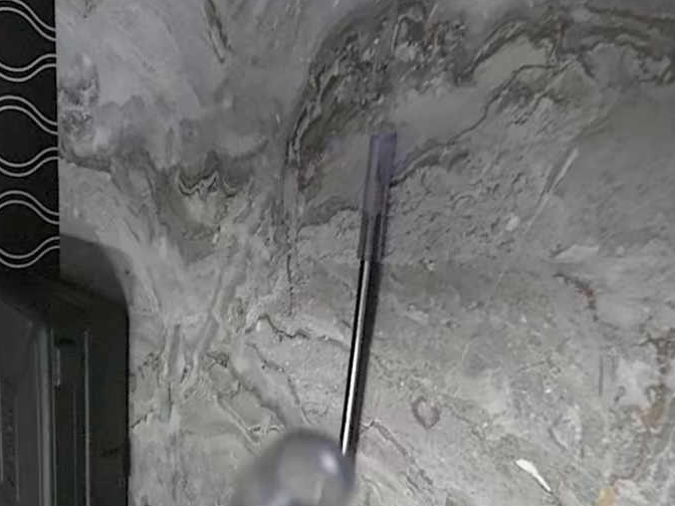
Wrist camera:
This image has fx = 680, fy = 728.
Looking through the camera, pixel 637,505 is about 8 in away.
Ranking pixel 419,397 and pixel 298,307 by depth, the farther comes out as pixel 298,307.
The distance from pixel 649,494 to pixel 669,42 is 5 in.
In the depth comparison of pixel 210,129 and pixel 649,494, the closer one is pixel 649,494.
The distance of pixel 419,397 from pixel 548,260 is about 3 in.
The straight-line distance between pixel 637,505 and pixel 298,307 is 7 in.
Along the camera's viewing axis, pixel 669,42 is 8 in out.
